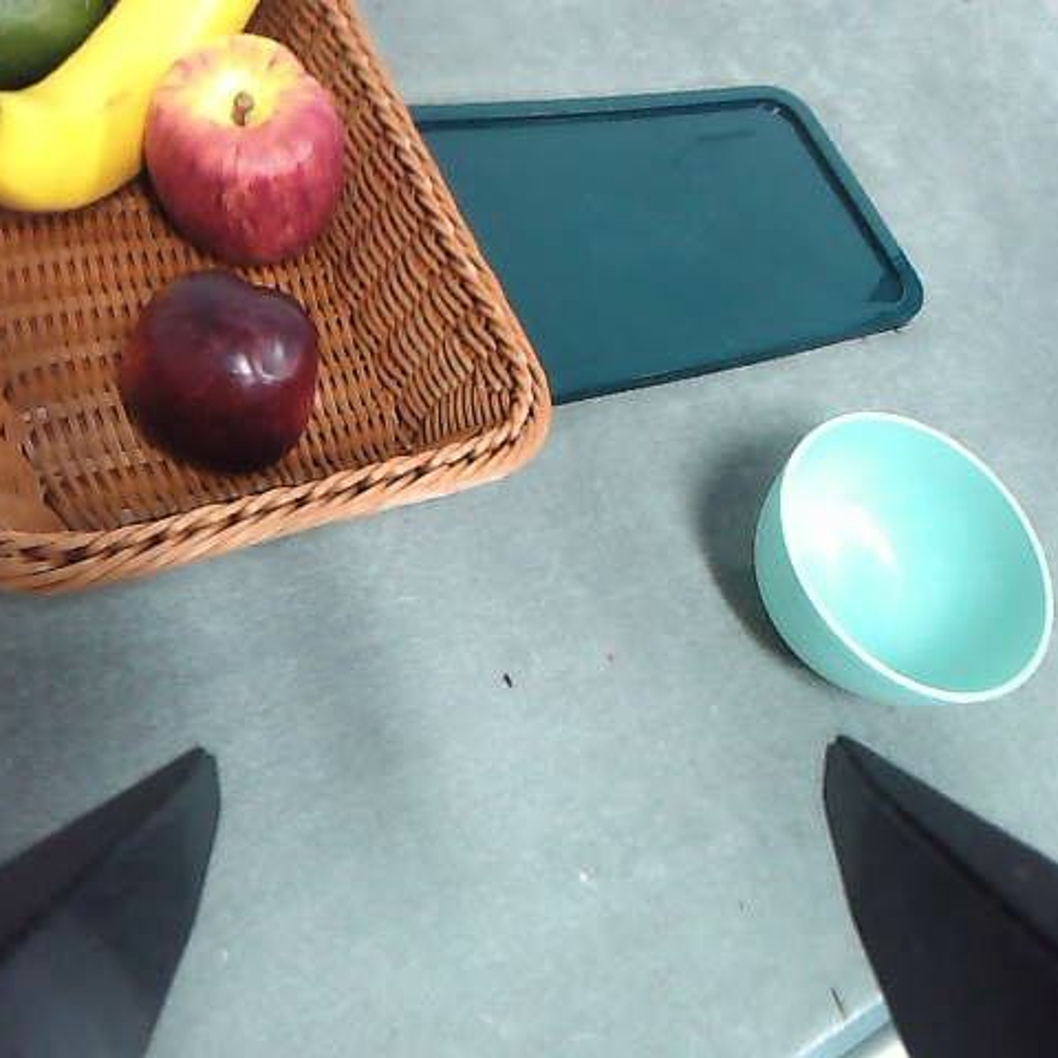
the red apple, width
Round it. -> About 7 centimetres across.
